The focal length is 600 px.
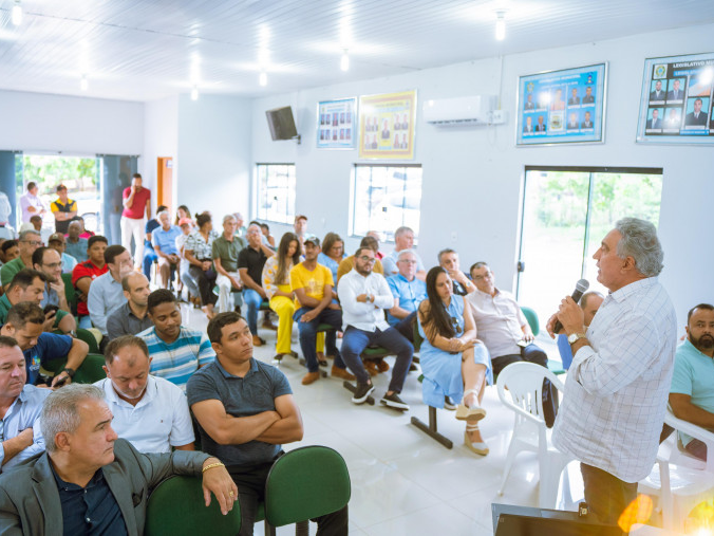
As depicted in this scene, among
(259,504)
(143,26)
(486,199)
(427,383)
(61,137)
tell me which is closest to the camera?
(259,504)

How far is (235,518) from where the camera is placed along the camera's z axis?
2.14 m

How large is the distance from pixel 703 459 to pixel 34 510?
10.3ft

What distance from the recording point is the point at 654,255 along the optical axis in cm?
220

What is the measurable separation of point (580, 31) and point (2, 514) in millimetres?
5619

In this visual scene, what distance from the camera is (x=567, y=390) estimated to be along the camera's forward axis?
2452 mm

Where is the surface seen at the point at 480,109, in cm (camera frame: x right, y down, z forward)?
(137, -177, 677)

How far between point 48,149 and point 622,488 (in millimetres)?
12416

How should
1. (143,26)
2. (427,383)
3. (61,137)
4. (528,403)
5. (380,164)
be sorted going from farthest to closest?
(61,137) > (380,164) > (143,26) > (427,383) > (528,403)

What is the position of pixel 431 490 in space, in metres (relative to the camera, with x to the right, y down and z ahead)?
(0.45, 1.33, 3.64)

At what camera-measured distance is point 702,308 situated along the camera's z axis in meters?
3.45

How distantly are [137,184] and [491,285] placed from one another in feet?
29.4

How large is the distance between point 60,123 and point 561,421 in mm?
12278

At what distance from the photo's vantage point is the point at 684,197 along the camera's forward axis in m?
5.26

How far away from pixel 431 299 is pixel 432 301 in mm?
18

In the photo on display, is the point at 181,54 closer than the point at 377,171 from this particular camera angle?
Yes

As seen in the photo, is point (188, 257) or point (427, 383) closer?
point (427, 383)

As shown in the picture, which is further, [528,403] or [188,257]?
[188,257]

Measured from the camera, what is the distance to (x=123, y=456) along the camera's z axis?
6.70ft

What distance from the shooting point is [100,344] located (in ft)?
13.3

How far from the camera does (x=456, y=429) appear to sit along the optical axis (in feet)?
15.0

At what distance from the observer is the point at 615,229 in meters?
2.26

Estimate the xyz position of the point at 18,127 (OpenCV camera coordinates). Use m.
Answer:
(-6.61, -2.74, 11.65)
